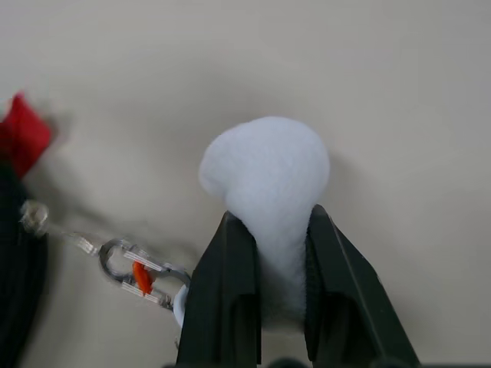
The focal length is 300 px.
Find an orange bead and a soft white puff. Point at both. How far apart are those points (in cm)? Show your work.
Orange bead: pixel (142, 271), depth ≈ 10.9 cm
Soft white puff: pixel (268, 185), depth ≈ 6.9 cm
Offset across the image ≈ 5.2 cm
Depth offset = 10.9 − 6.9 = 4.0 cm
Straight-line distance = √(offset across the image² + depth offset²) = √(5.2² + 4.0²) = 6.6 cm
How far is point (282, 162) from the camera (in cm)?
7.2
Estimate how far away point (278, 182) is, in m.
0.069
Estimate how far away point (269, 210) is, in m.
0.067
